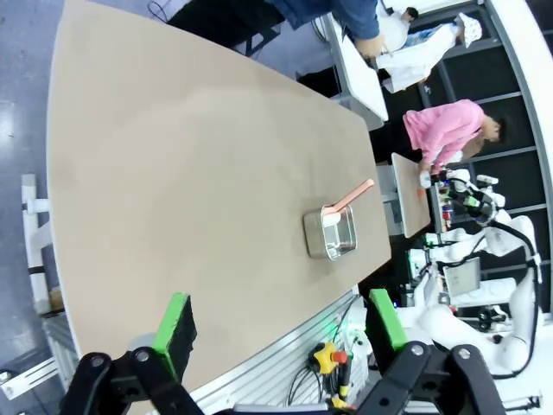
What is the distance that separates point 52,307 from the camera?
0.885 metres

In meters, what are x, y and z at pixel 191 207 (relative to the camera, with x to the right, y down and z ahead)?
(-0.128, -0.007, 0.462)

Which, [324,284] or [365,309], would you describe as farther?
[365,309]

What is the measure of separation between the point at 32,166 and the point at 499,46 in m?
5.727

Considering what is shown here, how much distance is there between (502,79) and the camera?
143.12 inches

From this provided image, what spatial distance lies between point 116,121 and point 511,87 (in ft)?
17.372

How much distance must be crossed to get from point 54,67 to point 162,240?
0.926 ft

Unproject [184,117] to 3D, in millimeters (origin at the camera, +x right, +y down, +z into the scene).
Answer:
(-148, -154, 476)

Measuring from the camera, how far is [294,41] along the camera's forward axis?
2883mm

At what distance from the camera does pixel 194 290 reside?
441 mm

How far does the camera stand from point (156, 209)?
0.412 meters

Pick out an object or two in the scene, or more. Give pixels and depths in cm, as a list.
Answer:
- table (173, 173): 44.3 cm

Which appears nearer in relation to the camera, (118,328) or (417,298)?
(118,328)

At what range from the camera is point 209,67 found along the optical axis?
1.769ft

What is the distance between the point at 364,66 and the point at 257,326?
5.160 feet

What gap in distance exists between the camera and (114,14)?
374 millimetres

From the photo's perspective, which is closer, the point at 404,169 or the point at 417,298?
the point at 417,298

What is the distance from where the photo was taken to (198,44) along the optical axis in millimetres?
520
